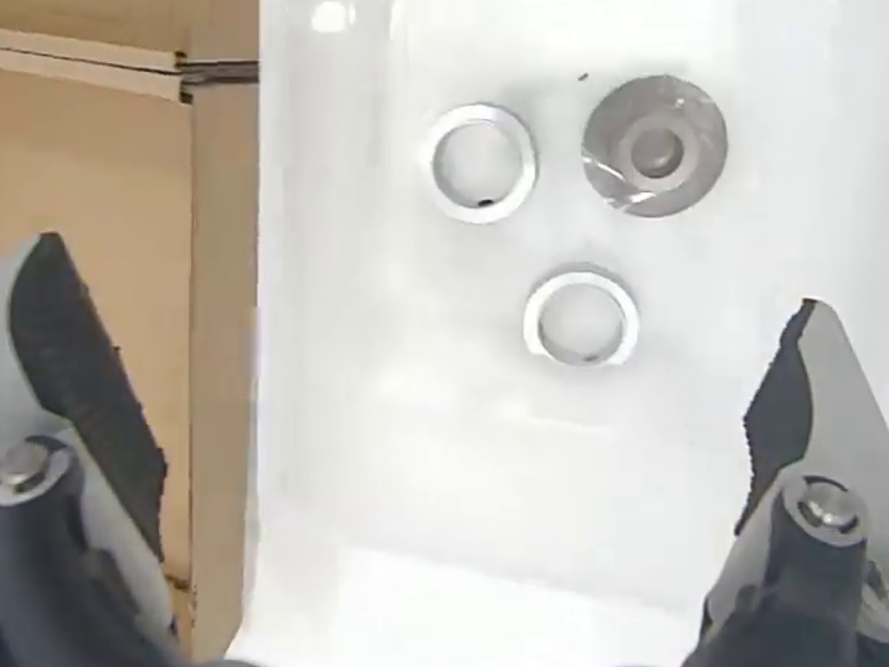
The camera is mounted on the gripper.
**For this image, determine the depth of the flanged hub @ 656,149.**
26.5 centimeters

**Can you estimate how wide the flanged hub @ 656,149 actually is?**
5.4 centimeters

